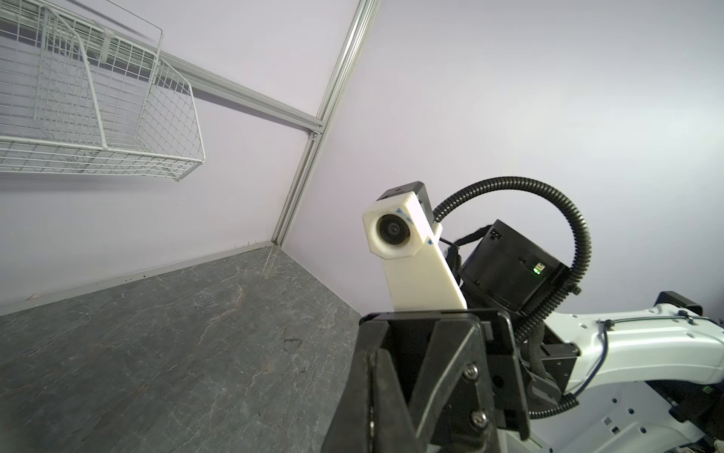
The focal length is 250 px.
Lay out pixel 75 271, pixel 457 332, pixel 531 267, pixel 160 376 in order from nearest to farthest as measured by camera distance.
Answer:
pixel 457 332, pixel 531 267, pixel 160 376, pixel 75 271

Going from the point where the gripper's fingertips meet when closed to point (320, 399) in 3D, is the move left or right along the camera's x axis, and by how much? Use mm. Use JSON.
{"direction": "left", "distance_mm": 85}

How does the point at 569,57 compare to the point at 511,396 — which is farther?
the point at 569,57

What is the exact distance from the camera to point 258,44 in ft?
1.679

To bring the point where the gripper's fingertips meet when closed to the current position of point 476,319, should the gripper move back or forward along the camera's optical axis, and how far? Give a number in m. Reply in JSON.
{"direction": "forward", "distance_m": 0.043}

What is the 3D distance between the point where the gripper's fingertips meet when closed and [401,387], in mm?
76

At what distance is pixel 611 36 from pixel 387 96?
1.606 ft

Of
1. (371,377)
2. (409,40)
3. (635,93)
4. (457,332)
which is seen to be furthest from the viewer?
(409,40)

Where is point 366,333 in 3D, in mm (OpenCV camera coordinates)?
(0, 63, 155)

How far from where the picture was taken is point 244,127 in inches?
23.18

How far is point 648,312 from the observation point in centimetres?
28.2

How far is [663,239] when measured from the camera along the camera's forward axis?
1.734 feet

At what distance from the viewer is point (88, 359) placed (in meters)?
0.364

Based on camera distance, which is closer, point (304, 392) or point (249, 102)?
point (304, 392)

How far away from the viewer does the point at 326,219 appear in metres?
0.817

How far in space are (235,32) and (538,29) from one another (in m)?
0.642

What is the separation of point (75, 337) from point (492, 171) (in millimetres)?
836

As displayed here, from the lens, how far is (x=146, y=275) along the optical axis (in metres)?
0.520

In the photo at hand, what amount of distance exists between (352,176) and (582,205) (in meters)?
0.575

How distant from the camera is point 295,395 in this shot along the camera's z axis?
45.7cm

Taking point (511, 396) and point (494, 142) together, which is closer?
point (511, 396)

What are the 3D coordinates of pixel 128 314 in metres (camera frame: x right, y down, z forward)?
(-0.415, 0.148, 0.441)

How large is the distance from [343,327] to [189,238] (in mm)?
427

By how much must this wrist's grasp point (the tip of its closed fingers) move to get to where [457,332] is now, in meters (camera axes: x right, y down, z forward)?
(0.046, 0.000, 0.033)

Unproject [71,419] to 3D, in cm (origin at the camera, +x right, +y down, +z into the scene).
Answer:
(-35.8, 22.2, 30.9)

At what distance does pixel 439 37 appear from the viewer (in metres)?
0.652

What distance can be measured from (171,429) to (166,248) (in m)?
0.353
